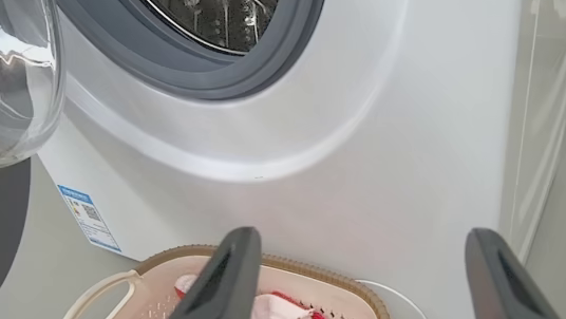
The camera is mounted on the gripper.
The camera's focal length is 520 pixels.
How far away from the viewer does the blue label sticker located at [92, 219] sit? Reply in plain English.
77.4 centimetres.

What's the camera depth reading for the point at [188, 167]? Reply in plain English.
That's 56.3 centimetres.

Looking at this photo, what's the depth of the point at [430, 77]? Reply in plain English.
The camera is 33.8 centimetres from the point at [430, 77].

